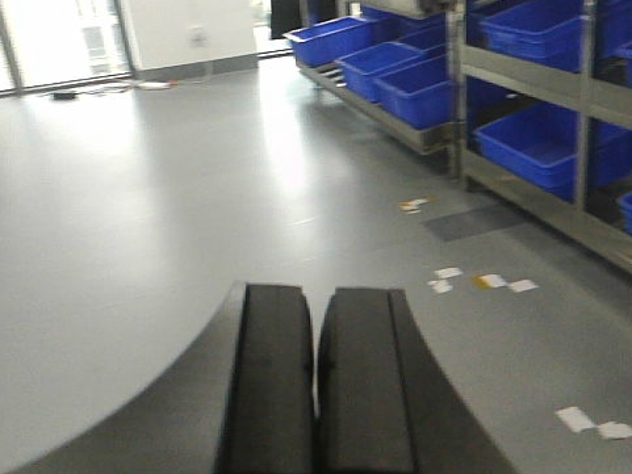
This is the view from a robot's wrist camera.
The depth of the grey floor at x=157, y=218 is two hundred fifty-one centimetres.
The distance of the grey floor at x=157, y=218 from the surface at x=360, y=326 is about two hundred forty-eight centimetres.
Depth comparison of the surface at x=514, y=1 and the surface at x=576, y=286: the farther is the surface at x=514, y=1.
